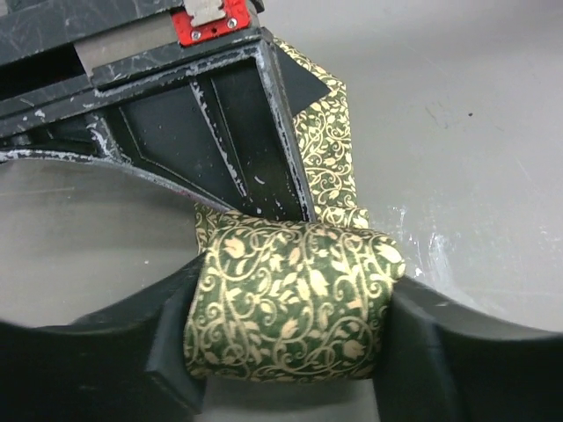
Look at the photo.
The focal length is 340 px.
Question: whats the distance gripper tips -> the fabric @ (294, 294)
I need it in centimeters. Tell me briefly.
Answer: I'd put it at 5.4 cm.

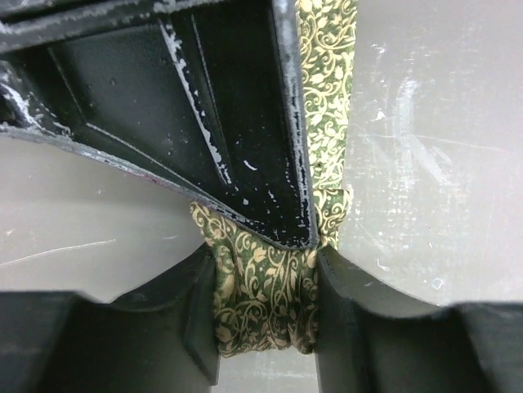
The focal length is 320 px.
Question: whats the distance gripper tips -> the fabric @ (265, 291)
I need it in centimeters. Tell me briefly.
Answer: I'd put it at 3.7 cm.

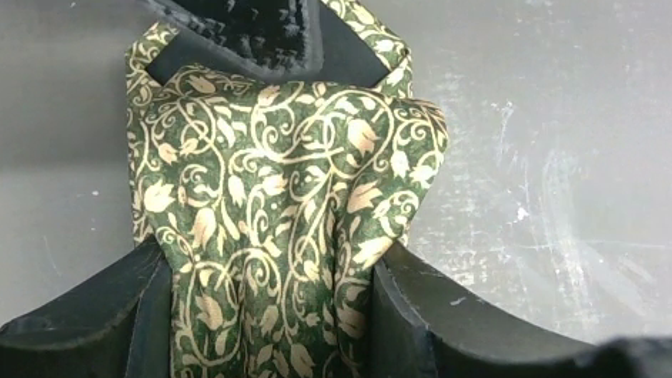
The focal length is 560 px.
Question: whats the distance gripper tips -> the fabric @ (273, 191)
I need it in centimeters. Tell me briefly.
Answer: I'd put it at 4.4 cm.

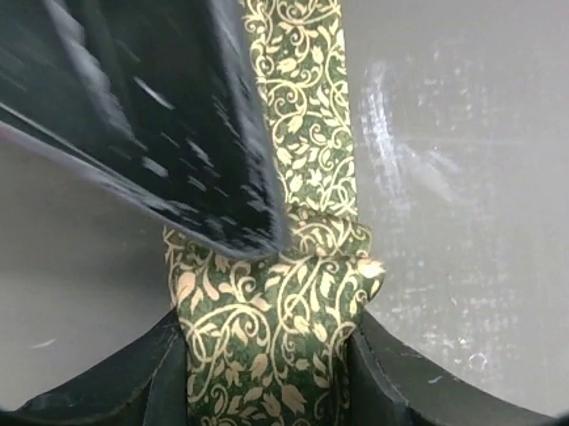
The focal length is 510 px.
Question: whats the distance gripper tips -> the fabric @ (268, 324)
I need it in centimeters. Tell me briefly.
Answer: I'd put it at 3.8 cm.

